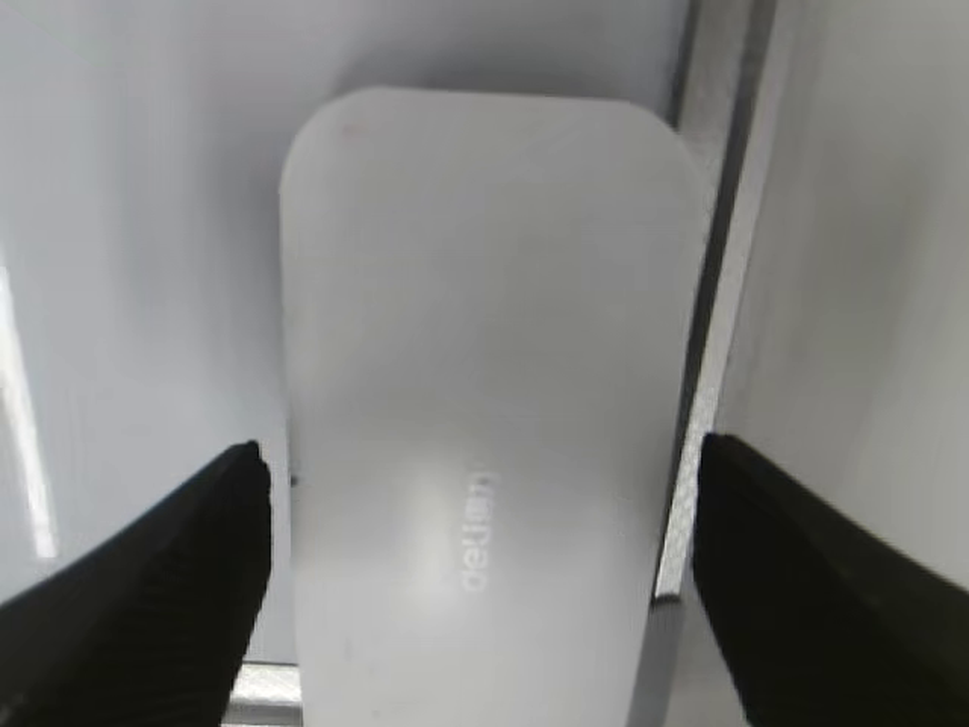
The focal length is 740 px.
Input: State the lateral offset of the grey frame rail at pixel (724,309) with respect to the gripper tips. I need it in centimeters. Round it. Digits only. Positive means right.
Output: 5
Input: would 9cm of forward travel leave the gripper short of the grey frame rail at pixel (724,309)
Output: Nope
